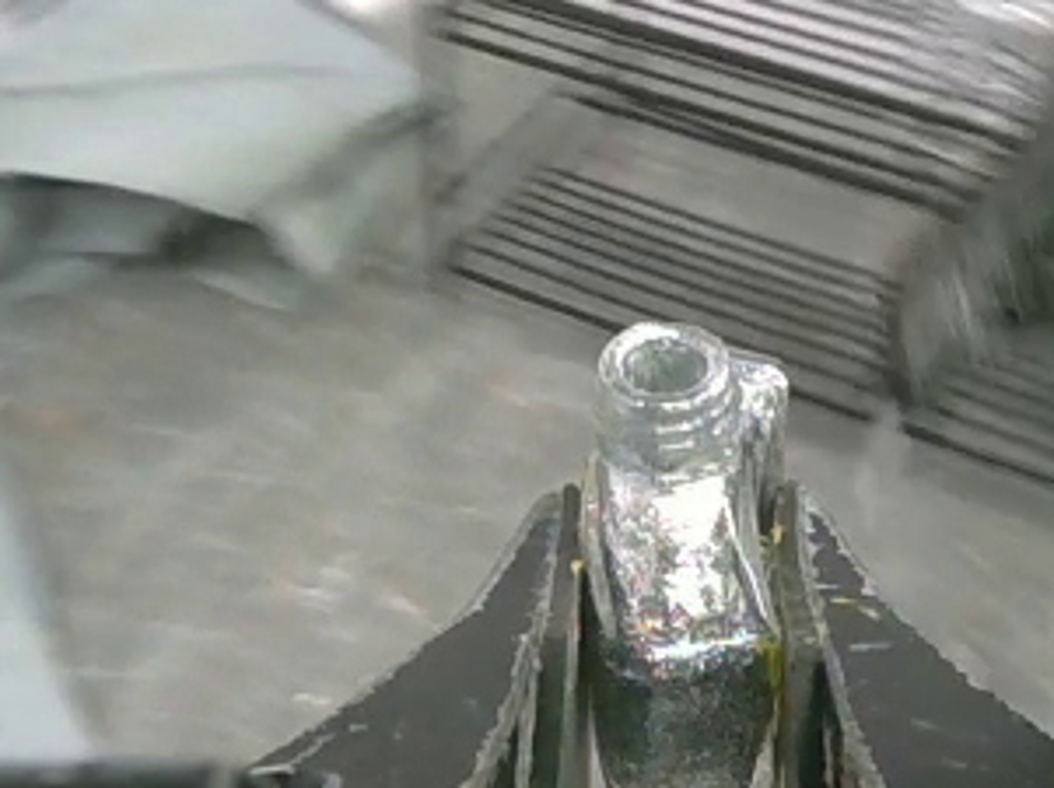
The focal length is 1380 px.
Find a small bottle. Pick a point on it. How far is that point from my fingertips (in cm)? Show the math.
Where the fingertips would meet: pixel (691, 525), depth ≈ 14.9 cm
Small bottle: pixel (691, 418), depth ≈ 11.7 cm
Ahead = object depth − fingertip depth = 11.7 − 14.9 = -3.2 cm
Right of the fingertips ≈ 0.0 cm
Down from the fingertips ≈ -1.3 cm
Total distance = √(ahead² + right² + down²) = √((-3.2)² + 0.0² + (-1.3)²) = 3.5 cm
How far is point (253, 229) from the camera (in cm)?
66.2
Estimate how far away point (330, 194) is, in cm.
64.5
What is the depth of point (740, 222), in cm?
73.3
